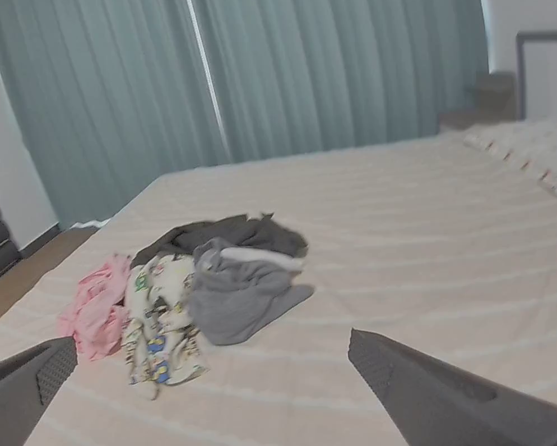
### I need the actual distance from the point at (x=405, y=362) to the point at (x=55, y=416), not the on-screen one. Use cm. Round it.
54 cm

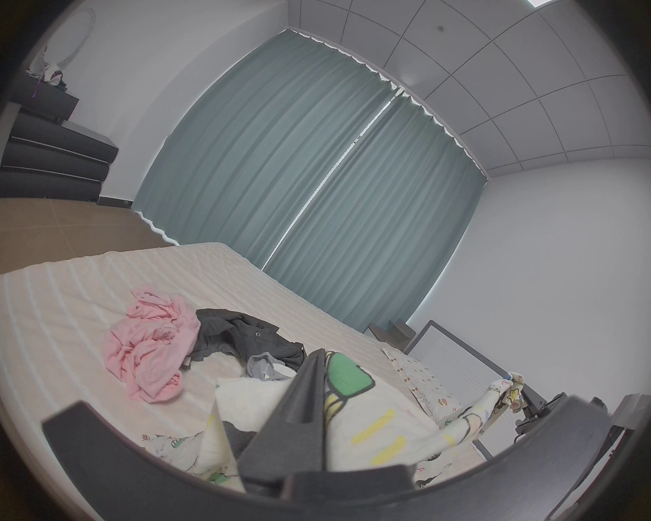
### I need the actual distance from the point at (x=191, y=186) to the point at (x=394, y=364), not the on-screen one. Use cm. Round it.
232 cm

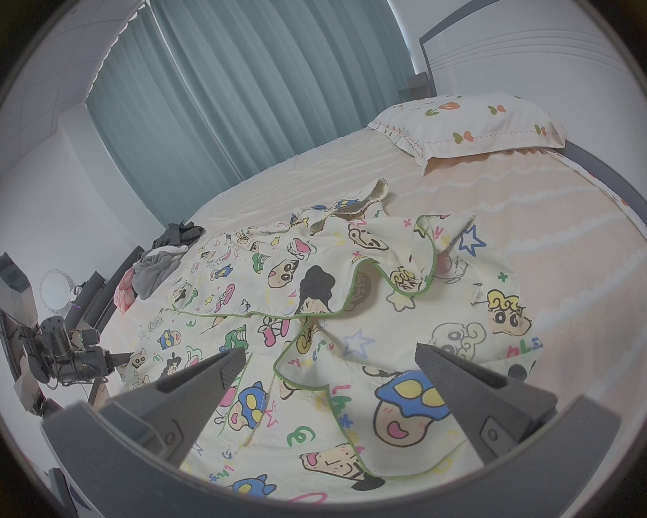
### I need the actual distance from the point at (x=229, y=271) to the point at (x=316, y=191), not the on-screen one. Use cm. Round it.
27 cm

